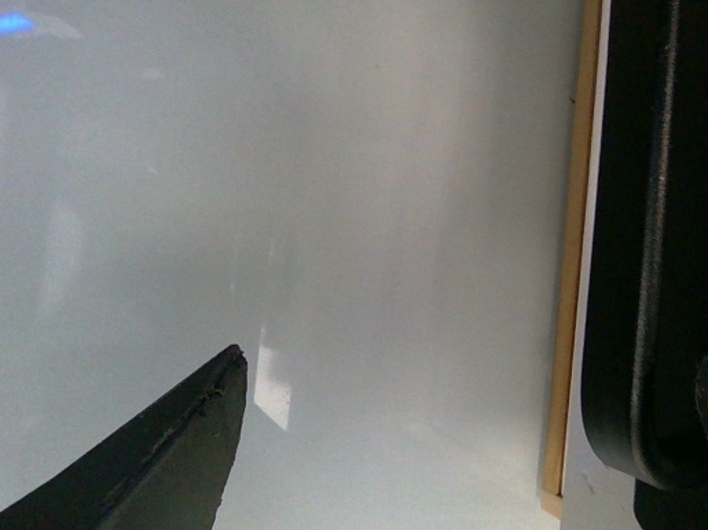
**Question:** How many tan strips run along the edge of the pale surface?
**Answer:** There is one tan strip.

**Question:** Compute the up-down displacement of the spot at (675, 186) from the gripper's pointing axis in the end effector's frame. Use mm. No need to be exact. Tell me briefly.
**Answer:** 28 millimetres up relative to the gripper axis.

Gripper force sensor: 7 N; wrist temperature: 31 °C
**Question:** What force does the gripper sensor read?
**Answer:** The gripper force sensor reads 7 N.

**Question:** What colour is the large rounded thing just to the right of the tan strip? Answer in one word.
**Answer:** Black

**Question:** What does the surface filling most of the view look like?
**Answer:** It is a smooth, shiny, pale grey or white surface.

**Question:** Project the fingertip-to-spot at (675, 186) vector onto the approach axis: how long is it? Use mm. No need to be exact. Tell me briefly.
**Answer:** The spot at (675, 186): 20 millimetres.

